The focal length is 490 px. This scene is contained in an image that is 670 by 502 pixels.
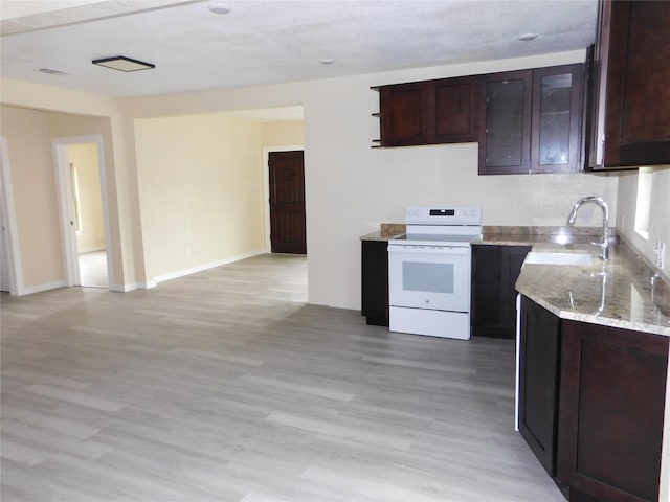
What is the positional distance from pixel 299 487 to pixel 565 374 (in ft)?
4.36

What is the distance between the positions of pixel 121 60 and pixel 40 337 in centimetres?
278

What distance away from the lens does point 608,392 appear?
196 centimetres

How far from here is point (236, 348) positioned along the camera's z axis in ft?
14.3

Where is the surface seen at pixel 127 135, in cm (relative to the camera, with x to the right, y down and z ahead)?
(-280, -156, 665)

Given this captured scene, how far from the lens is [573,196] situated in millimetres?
4527

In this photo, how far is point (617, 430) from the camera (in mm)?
1948

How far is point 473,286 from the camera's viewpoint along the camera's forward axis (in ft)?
14.7

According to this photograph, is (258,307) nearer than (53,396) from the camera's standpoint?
No

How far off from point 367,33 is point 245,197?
19.7ft

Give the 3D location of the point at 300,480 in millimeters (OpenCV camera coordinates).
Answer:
(-168, 1131, 2428)

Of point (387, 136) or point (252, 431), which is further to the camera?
point (387, 136)

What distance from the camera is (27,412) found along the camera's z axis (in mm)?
3252

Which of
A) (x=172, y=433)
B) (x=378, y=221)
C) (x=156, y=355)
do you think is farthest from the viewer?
(x=378, y=221)

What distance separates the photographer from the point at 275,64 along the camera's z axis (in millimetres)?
4617

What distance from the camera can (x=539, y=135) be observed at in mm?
4184

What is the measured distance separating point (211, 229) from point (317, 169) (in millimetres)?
3440

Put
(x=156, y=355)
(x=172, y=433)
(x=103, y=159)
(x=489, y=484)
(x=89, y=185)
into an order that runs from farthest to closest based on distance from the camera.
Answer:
1. (x=89, y=185)
2. (x=103, y=159)
3. (x=156, y=355)
4. (x=172, y=433)
5. (x=489, y=484)

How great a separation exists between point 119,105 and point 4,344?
3422 millimetres

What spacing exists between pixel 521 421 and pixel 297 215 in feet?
24.6

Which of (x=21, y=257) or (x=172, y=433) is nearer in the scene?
(x=172, y=433)

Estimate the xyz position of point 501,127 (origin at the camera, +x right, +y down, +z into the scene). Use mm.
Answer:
(1457, -1082, 4301)

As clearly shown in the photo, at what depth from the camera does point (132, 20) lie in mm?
3293
